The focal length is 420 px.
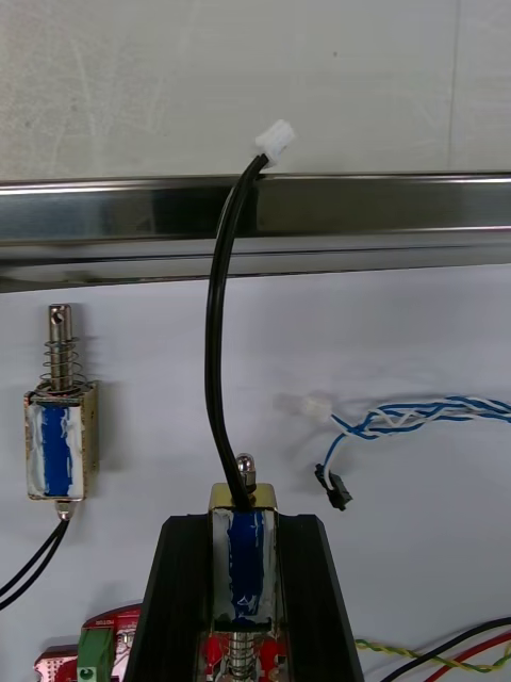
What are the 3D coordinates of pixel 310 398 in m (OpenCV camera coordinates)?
(0.020, 0.021, 0.129)

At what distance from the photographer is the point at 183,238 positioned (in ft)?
0.275

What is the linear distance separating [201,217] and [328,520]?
4.43 inches

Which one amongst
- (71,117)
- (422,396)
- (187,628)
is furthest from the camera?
(422,396)

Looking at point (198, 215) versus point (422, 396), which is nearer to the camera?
point (198, 215)

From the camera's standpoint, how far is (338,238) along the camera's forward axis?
8.9 cm

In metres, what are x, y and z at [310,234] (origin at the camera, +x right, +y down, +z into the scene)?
(0.013, -0.020, 0.087)

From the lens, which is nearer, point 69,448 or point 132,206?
point 132,206

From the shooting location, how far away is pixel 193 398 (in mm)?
125

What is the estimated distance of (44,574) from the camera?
0.137 metres

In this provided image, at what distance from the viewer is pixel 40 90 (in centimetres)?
10.1

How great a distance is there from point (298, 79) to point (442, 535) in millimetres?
157

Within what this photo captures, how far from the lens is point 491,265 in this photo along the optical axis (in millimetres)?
124

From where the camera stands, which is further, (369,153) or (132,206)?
(369,153)

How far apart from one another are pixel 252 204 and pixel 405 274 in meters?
0.060

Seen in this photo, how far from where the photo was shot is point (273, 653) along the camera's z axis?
5.94 inches

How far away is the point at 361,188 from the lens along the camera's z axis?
8.5cm

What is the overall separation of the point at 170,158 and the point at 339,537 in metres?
0.134

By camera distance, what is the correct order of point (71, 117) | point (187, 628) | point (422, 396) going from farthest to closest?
point (422, 396) > point (71, 117) > point (187, 628)

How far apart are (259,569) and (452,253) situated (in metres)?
0.099

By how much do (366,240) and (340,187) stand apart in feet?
0.043

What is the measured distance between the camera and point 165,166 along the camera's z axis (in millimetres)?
109

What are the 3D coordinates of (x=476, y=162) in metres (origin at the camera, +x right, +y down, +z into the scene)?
(0.065, -0.048, 0.117)
